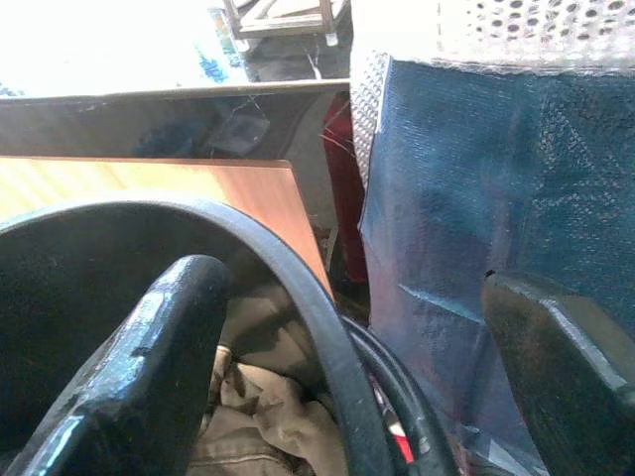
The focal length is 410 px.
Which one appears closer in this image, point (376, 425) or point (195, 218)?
point (376, 425)

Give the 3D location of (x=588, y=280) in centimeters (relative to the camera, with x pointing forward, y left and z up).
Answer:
(26.0, -17.3, -2.7)

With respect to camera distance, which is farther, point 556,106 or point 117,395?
point 556,106

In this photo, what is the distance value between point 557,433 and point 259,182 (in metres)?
0.474

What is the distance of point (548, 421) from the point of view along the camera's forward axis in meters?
0.074

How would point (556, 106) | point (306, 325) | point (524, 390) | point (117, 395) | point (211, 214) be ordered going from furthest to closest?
point (556, 106) → point (211, 214) → point (306, 325) → point (524, 390) → point (117, 395)

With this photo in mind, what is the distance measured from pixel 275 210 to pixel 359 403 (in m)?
0.473

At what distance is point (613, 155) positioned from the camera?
207 millimetres

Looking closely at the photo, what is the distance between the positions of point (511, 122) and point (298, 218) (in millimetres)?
361

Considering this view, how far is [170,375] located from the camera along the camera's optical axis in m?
0.066

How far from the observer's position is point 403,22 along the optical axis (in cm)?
20.3

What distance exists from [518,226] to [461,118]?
82mm

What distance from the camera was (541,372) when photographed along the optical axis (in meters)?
0.075

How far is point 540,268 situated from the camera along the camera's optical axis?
0.272m

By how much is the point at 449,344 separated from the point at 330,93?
0.257 m

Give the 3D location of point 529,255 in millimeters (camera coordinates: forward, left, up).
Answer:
(270, -140, -12)

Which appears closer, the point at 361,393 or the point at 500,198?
the point at 361,393

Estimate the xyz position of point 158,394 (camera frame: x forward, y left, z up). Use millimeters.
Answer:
(62, 25, -24)

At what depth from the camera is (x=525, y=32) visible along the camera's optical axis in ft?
0.584

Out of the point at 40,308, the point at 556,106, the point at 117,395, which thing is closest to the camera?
the point at 117,395

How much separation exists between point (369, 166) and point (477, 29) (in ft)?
0.599

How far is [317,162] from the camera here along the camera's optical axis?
0.448m

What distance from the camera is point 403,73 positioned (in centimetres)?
23.5
